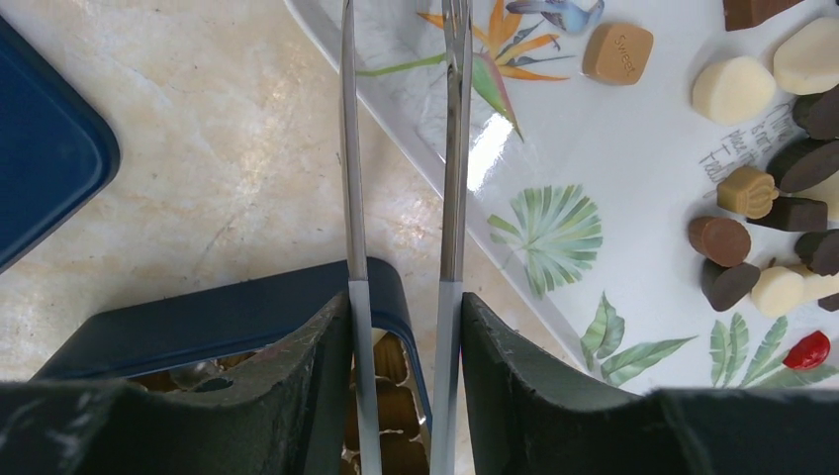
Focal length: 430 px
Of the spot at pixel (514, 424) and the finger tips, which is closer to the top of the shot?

the finger tips

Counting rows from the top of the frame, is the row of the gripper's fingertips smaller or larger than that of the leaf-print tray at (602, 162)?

larger

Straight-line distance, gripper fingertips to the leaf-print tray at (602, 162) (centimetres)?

14.2

